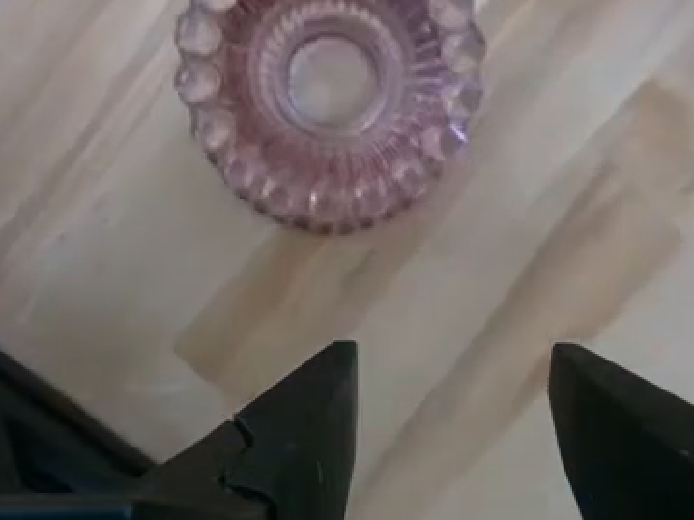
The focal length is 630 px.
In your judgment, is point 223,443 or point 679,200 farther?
point 679,200

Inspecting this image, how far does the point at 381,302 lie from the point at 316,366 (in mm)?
89

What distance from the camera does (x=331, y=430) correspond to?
8.1 cm

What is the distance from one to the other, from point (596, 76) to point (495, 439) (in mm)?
113

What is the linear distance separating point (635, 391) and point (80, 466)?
14.7 cm

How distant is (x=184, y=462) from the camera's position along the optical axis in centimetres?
6.6

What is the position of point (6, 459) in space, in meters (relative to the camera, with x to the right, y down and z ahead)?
(-0.081, 0.048, 0.157)

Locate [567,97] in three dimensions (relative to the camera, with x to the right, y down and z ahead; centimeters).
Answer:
(6.2, -4.5, 17.0)

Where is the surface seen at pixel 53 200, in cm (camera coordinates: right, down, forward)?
(-7.8, -1.6, 17.3)

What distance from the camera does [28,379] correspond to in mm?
178

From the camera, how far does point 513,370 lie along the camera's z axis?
0.189 m

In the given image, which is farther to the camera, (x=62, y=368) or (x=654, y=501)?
(x=62, y=368)

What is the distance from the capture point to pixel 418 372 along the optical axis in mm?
188

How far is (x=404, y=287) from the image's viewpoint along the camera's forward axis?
0.182 meters

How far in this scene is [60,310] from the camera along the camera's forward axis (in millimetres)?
180

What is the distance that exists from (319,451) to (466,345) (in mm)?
117

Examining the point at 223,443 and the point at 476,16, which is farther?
the point at 476,16

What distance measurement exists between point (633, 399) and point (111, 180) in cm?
14.2

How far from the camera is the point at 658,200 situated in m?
0.177

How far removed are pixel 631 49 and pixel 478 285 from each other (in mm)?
79

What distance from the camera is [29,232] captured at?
17.5 cm
